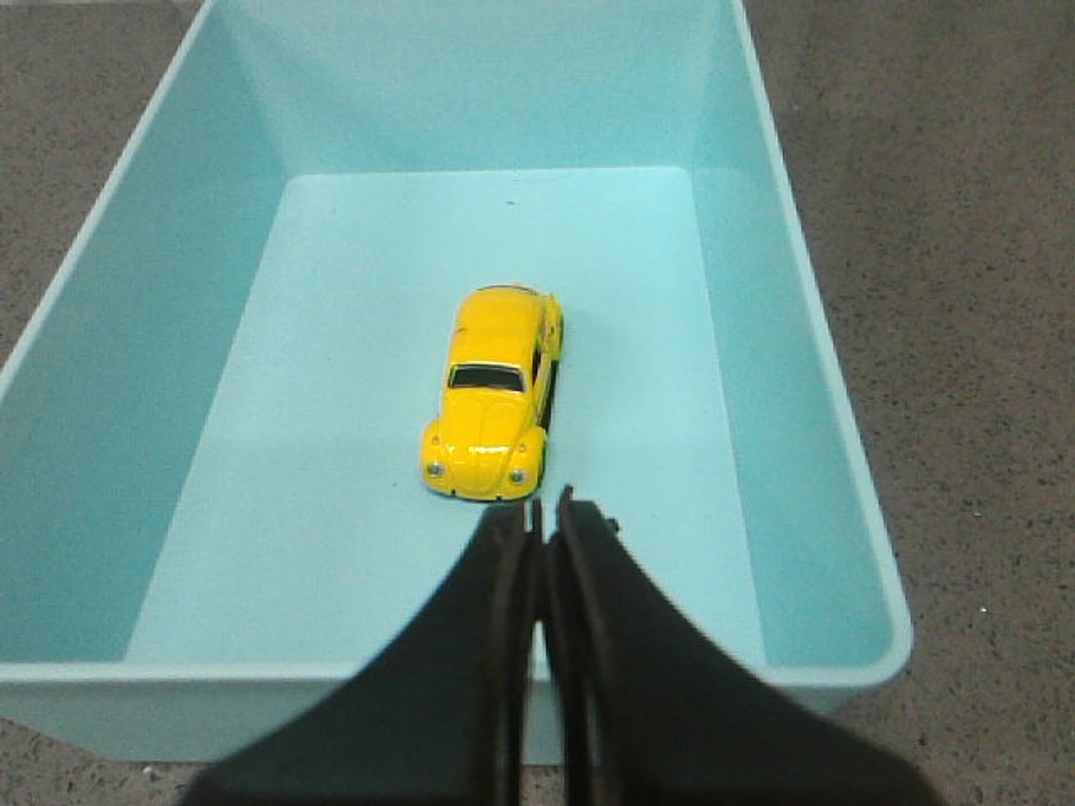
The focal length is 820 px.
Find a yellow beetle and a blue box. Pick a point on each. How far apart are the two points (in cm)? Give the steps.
Yellow beetle: pixel (482, 449), depth ≈ 30.4 cm
Blue box: pixel (222, 524), depth ≈ 31.8 cm
Offset across the image ≈ 10.5 cm
Depth offset = 31.8 - 30.4 = 1.4 cm
Distance = √(offset across the image² + depth offset²) = √(10.5² + 1.4²) = 10.6 cm
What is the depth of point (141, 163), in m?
0.311
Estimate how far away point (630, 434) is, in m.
0.339
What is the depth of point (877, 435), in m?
0.333
